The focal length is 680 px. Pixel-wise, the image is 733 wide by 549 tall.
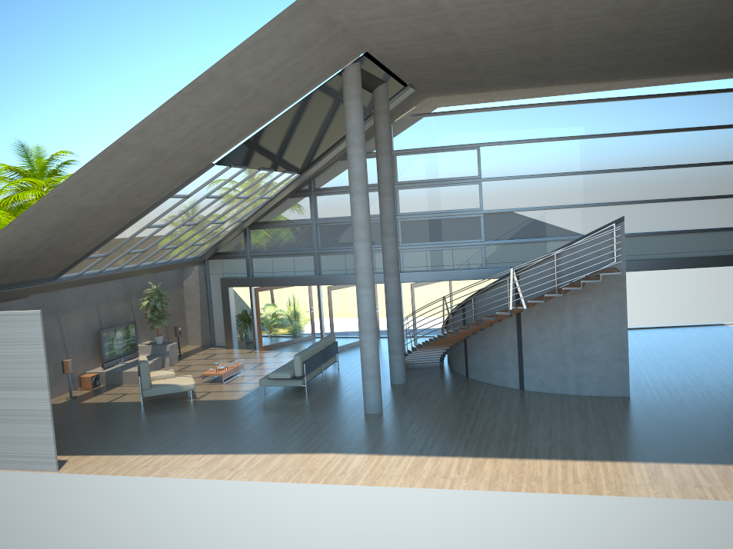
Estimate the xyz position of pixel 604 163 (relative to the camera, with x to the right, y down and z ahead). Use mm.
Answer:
(6510, -3044, 18581)

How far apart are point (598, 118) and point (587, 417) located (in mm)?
9368

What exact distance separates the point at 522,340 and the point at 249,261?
10005 mm

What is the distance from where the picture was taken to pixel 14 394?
11.7 meters

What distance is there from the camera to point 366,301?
44.4 ft

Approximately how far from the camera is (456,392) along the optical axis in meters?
14.9

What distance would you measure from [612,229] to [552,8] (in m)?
3.98

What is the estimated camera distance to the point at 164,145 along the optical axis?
1186 centimetres

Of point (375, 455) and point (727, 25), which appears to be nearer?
point (375, 455)

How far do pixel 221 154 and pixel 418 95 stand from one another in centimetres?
655

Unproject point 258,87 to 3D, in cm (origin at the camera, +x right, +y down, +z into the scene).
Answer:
(-186, -323, 1178)

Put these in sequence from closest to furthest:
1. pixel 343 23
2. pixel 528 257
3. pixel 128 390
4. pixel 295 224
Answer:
pixel 343 23 → pixel 128 390 → pixel 528 257 → pixel 295 224

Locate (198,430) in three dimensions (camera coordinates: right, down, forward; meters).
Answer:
(-3.27, 3.06, 13.39)

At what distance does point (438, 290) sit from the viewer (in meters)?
20.4

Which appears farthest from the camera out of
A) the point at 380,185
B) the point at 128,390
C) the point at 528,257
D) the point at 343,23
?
the point at 528,257

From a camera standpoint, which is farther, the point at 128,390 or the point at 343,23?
the point at 128,390

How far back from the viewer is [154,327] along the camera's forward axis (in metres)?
19.8

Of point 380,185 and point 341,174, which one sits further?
point 341,174

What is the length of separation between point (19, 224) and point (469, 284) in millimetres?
26853

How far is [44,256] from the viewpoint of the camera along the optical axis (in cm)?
1375

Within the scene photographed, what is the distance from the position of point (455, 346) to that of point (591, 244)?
14.7 feet

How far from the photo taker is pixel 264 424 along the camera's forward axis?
1354 centimetres

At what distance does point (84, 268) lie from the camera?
15916 millimetres
